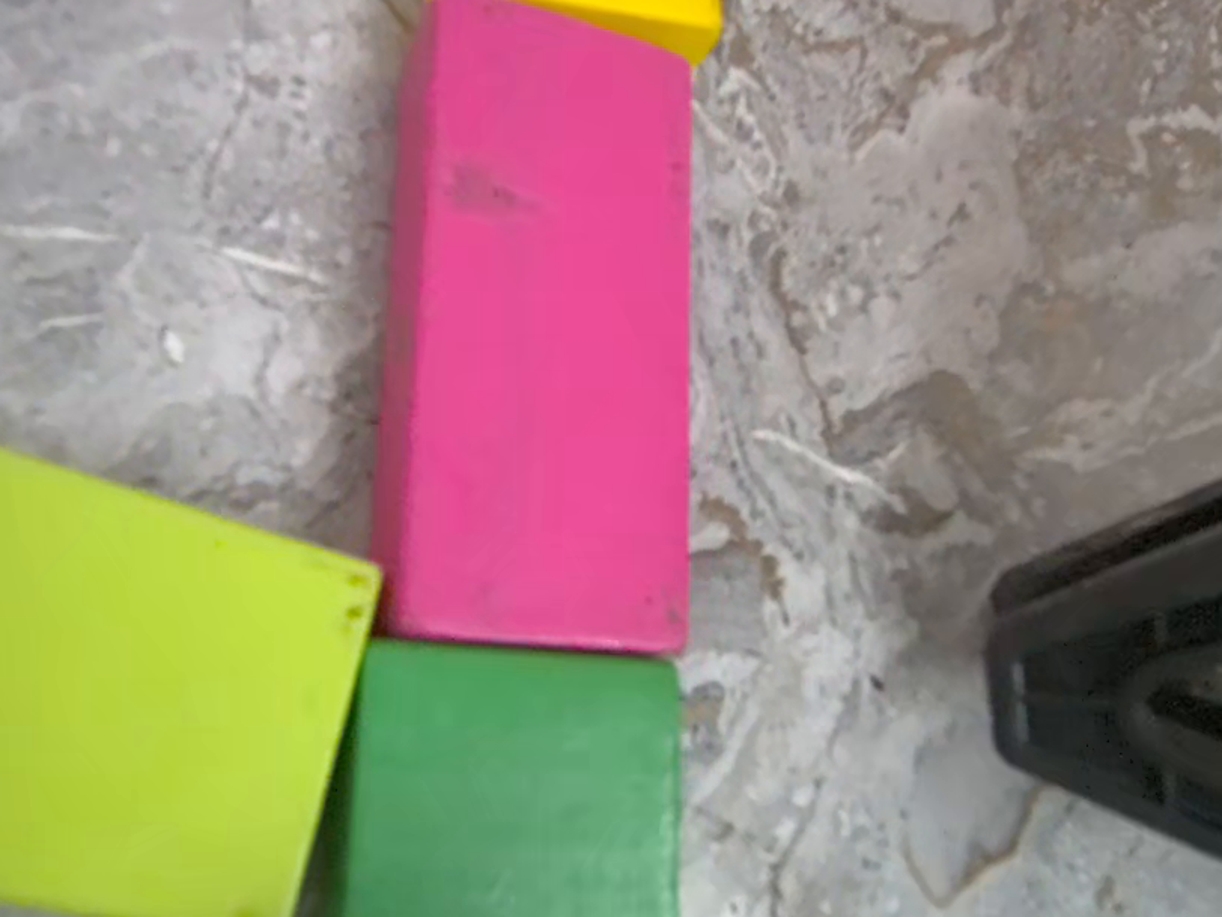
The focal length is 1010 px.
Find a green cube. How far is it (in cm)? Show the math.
Location: (506, 831)
Edges: (324, 832), (681, 839)
Size in the image = √((681 − 324)² + (839 − 832)²) = 357 px
Real size ≈ 3.1 cm
Distance from the camera = focal length × real size / size in the image = 1010 × 3.1 / 357 = 8.8 cm
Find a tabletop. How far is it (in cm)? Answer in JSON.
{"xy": [1043, 41], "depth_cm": 15.2}
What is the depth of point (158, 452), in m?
0.09
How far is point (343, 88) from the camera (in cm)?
10.7
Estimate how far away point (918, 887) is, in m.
0.12
